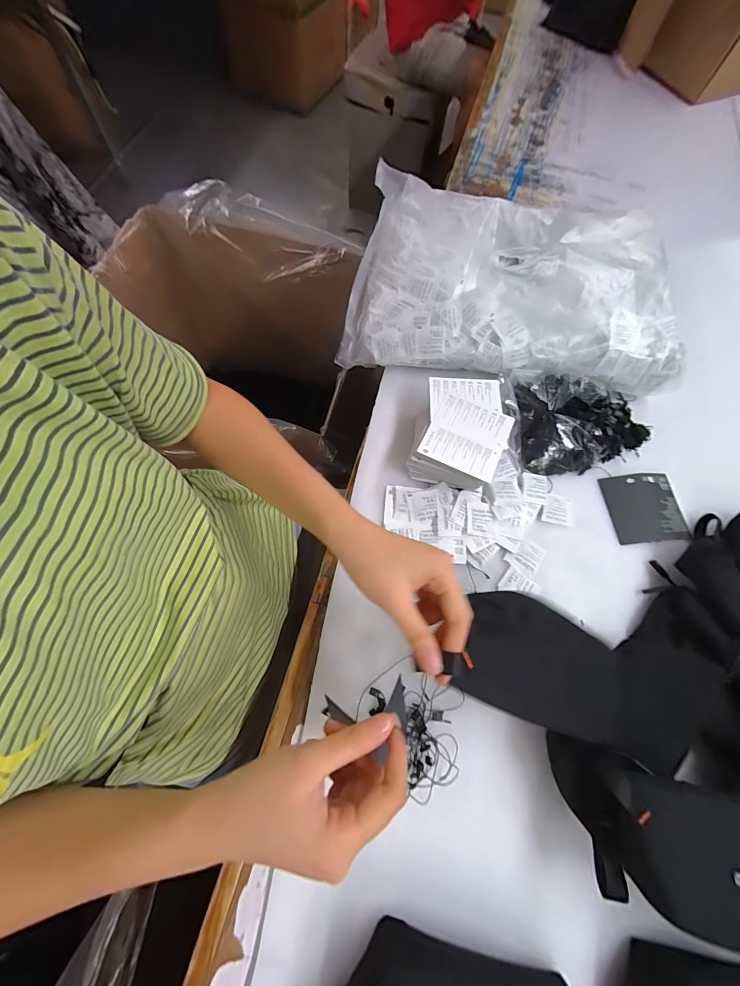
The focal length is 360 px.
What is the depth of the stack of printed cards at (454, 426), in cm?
45.7
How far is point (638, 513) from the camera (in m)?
0.457
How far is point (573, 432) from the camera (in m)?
0.448
